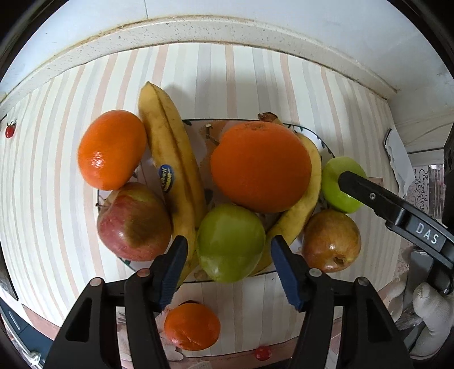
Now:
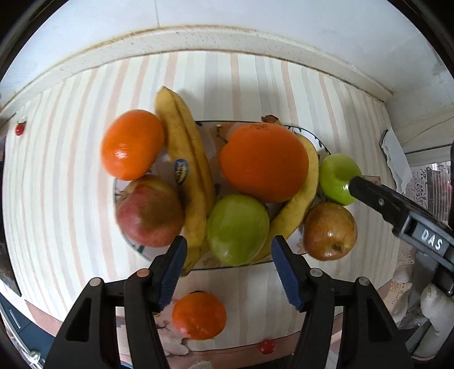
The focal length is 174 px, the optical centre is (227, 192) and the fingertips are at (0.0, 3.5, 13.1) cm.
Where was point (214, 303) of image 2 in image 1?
[207, 313]
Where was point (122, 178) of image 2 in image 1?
[101, 187]
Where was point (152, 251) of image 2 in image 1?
[139, 264]
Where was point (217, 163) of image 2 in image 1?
[207, 167]
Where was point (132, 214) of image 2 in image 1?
[113, 229]
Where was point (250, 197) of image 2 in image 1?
[243, 209]
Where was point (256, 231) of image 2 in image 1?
[251, 244]
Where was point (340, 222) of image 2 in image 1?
[344, 235]
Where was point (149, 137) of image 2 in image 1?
[129, 141]
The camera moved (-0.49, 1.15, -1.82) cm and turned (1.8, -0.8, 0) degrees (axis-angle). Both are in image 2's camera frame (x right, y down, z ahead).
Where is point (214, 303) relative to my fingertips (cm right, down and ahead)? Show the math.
In image 1: (207, 313)
Lens distortion: too large to triangulate
Depth by eye ≈ 16.7 cm
Right of the camera ≈ -1.5 cm
Down from the camera ≈ 12.5 cm
Offset = (right, down, depth) − fingertips = (-1.5, 12.5, 16.7) − (0.0, 3.5, 13.1) = (-1.5, 9.0, 3.6) cm
Between the fingers? no
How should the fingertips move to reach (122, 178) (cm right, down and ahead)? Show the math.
In image 1: (101, 187)
Lens distortion: too large to triangulate
Depth by eye ≈ 12.3 cm
Right of the camera ≈ -8.6 cm
Down from the camera ≈ -1.2 cm
Offset = (right, down, depth) − fingertips = (-8.6, -1.2, 12.3) − (0.0, 3.5, 13.1) = (-8.6, -4.7, -0.8) cm
Between the fingers? no
